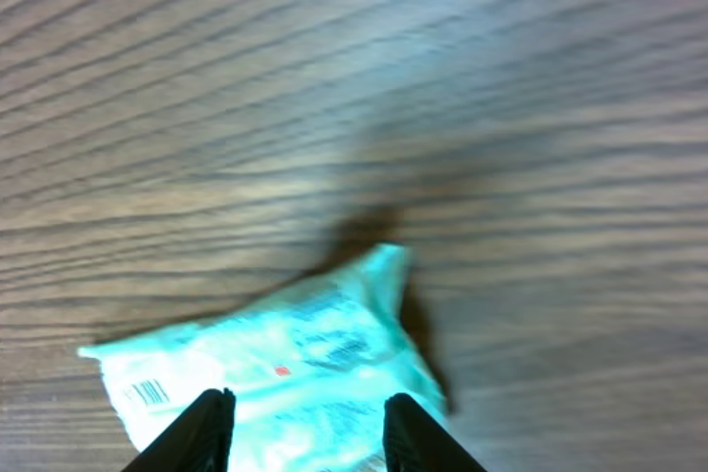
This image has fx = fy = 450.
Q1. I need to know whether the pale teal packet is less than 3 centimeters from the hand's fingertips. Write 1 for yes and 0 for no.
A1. 0

